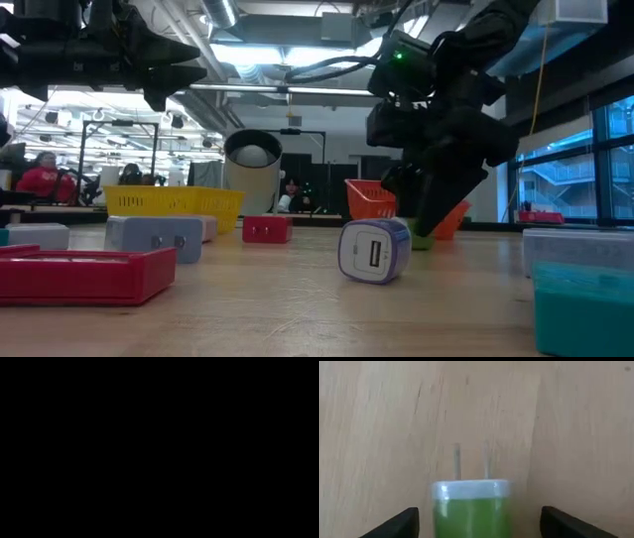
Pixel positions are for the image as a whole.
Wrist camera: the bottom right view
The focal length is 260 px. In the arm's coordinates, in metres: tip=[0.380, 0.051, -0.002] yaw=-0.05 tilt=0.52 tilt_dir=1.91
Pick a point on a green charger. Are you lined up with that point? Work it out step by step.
Green charger: at (473, 526)
Going straight down, the gripper lands at: (483, 518)
Error right in the picture ~ -0.002 m
Error up in the picture ~ -0.002 m
Picture right, in the arm's axes = (cos(yaw), sin(yaw)) = (cos(-0.05), sin(-0.05)) = (0.999, -0.050)
Picture up, in the arm's axes = (-sin(yaw), cos(yaw)) = (0.050, 0.999)
Move = error right * picture right + error up * picture up = -0.002 * (0.999, -0.050) + (-0.002) * (0.050, 0.999) = (-0.002, -0.002) m
Goal = tip + move = (0.380, 0.051) + (-0.002, -0.002) = (0.378, 0.049) m
Distance to move = sqrt((-0.002)**2 + (-0.002)**2) = 0.003 m
Lined up (within 0.02 m)? 0.003 < 0.02, so yes
